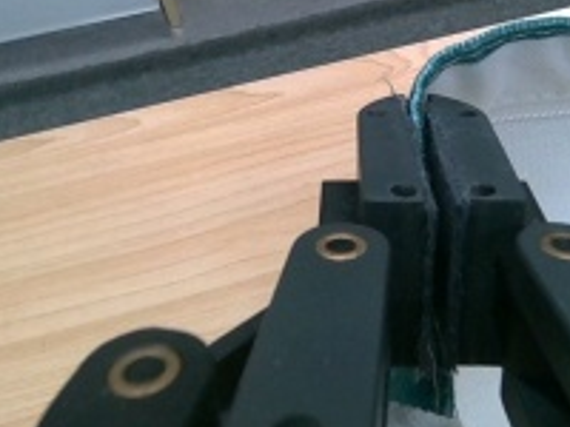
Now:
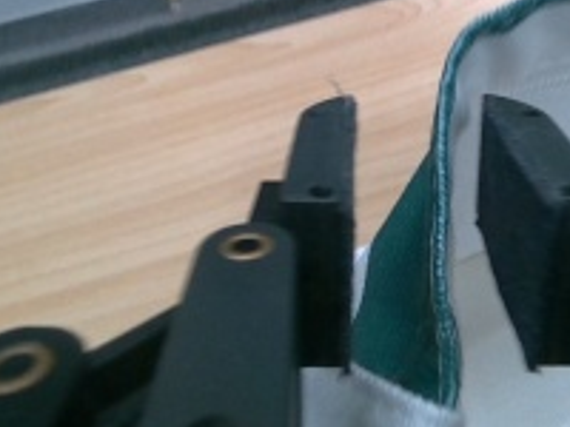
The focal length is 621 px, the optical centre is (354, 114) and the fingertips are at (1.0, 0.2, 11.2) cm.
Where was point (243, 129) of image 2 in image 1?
[230, 179]
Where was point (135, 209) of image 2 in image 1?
[121, 255]
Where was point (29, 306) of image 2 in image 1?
[12, 349]
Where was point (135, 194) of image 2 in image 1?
[122, 240]
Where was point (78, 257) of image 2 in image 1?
[63, 302]
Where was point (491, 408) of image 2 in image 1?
out of view
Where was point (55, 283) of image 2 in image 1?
[39, 326]
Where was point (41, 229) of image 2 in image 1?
[28, 271]
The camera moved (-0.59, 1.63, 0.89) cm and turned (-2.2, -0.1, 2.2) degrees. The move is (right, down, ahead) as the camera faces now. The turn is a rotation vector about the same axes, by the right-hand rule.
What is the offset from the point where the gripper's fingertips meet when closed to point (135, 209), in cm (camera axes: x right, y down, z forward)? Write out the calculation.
In image 1: (121, 255)
Lens distortion: small
Corrected for the turn = (121, 255) rotated by (2.2, 0.1, -2.2) degrees = (129, 239)
Parallax in y = 239 - 209 = 30 px
Pixels from centre = 239 - 114 = 125 px
Depth = (focal length * move down - pixels from centre * move ahead) / parallax = (621 * 1.63 - 125 * 0.89) / 30 = (1012.23 - 111.25) / 30 = 900.98 / 30 = 30.0 cm
Right of the camera = (x - centre x) * depth / focal length = (135 - 354) * 30.0 / 621 = -10.6 cm
Down from the camera = (y - centre y) * depth / focal length = (209 - 114) * 30.0 / 621 = 4.6 cm
Offset = (right, down, depth) - fingertips = (-10.6, 4.6, 30.0) - (1.0, 0.2, 11.2) = (-11.6, 4.4, 18.8) cm
Would closing now pinch that exact spot? no
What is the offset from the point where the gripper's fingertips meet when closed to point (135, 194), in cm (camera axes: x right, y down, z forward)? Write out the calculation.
In image 1: (122, 240)
Lens distortion: small
Corrected for the turn = (122, 240) rotated by (2.2, 0.1, -2.2) degrees = (129, 224)
Parallax in y = 224 - 194 = 30 px
Pixels from centre = 224 - 114 = 110 px
Depth = (focal length * move down - pixels from centre * move ahead) / parallax = (621 * 1.63 - 110 * 0.89) / 30 = (1012.23 - 97.9) / 30 = 914.33 / 30 = 30.5 cm
Right of the camera = (x - centre x) * depth / focal length = (135 - 354) * 30.5 / 621 = -10.8 cm
Down from the camera = (y - centre y) * depth / focal length = (194 - 114) * 30.5 / 621 = 3.9 cm
Offset = (right, down, depth) - fingertips = (-10.8, 3.9, 30.5) - (1.0, 0.2, 11.2) = (-11.8, 3.7, 19.3) cm
Would closing now pinch that exact spot? no
